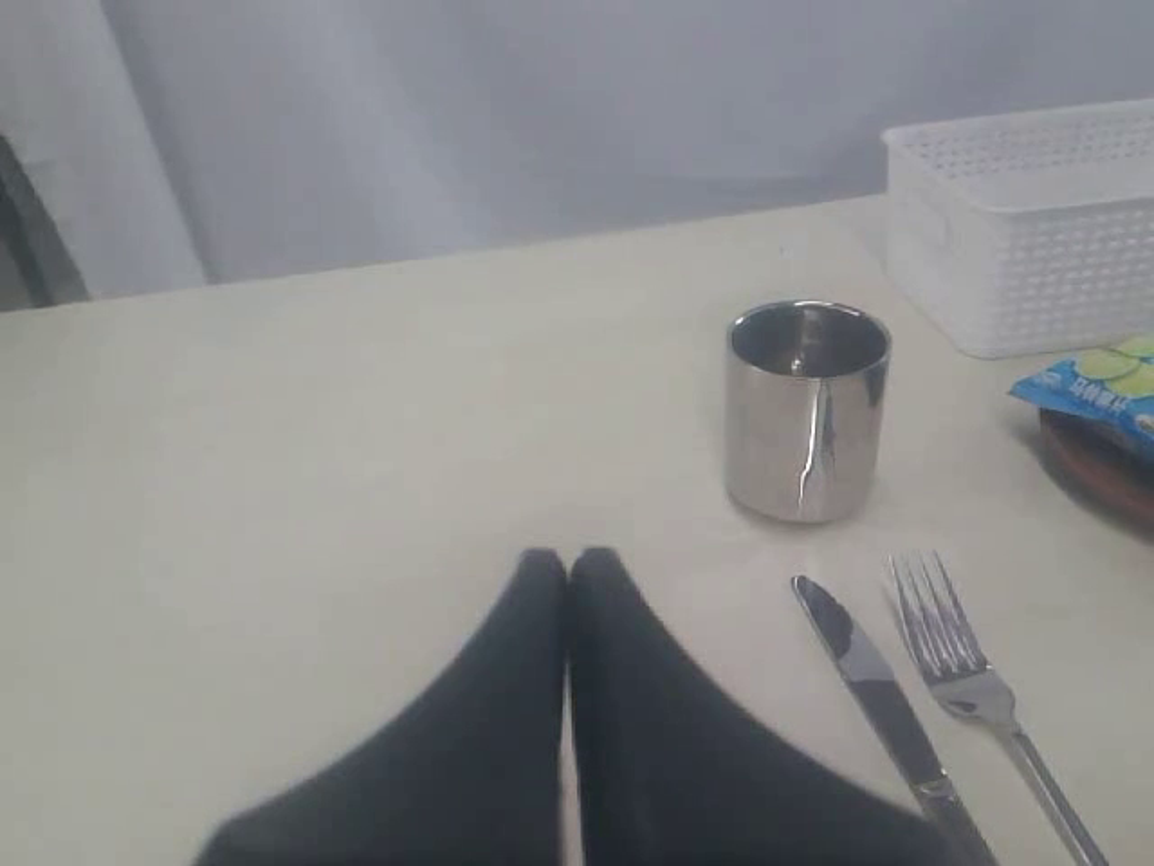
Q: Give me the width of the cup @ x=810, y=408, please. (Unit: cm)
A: 6.1 cm
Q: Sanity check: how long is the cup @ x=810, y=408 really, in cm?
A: 9.5 cm
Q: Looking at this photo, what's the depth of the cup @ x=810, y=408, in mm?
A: 342 mm
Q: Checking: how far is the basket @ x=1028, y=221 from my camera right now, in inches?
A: 16.7 in
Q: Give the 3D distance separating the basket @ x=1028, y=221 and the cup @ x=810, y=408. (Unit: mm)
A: 174 mm
